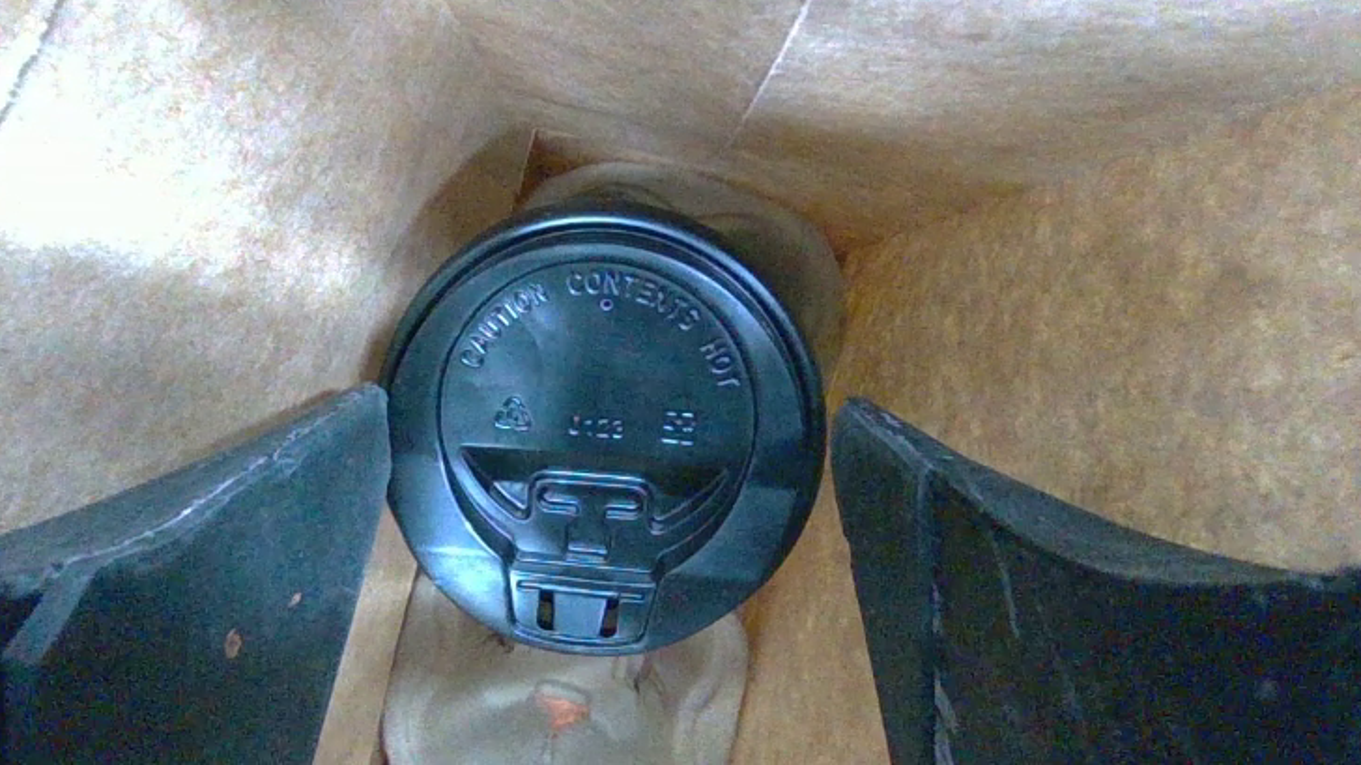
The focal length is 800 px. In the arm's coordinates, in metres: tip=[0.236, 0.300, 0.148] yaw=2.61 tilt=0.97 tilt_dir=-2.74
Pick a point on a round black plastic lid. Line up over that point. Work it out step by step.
Round black plastic lid: pixel (601, 380)
Where the gripper would land: (588, 401)
Error right in the picture ≈ 0.002 m
Error up in the picture ≈ 0.004 m
Picture right, in the arm's axes = (cos(yaw), sin(yaw)) = (cos(2.61), sin(2.61)) = (-0.862, 0.507)
Picture up, in the arm's axes = (-sin(yaw), cos(yaw)) = (-0.507, -0.862)
Move = error right * picture right + error up * picture up = 0.002 * (-0.862, 0.507) + 0.004 * (-0.507, -0.862) = (-0.004, -0.002) m
Goal = tip + move = (0.236, 0.300) + (-0.004, -0.002) = (0.232, 0.298) m
Length of the move = sqrt((-0.004)^2 + (-0.002)^2) = 0.004 m
Already lined up (within 0.02 m)? 0.004 < 0.02, so yes
